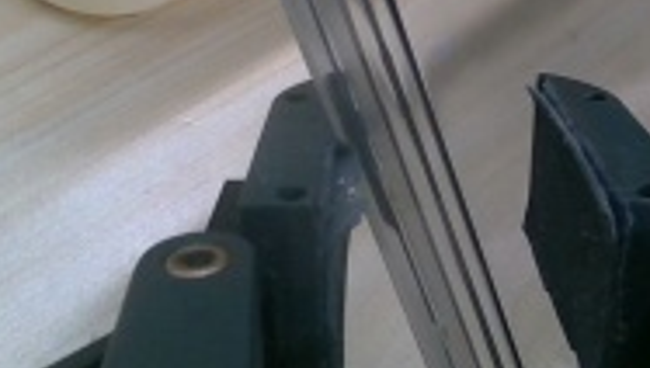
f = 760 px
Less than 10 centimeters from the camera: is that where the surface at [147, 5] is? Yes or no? no
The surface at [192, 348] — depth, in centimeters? approximately 6.3 centimeters
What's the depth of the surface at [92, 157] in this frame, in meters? approximately 0.171 meters
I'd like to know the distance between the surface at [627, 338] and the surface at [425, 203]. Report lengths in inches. approximately 1.0 inches
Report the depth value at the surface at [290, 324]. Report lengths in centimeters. approximately 7.8 centimeters
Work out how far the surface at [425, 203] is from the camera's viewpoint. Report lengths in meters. approximately 0.090 meters
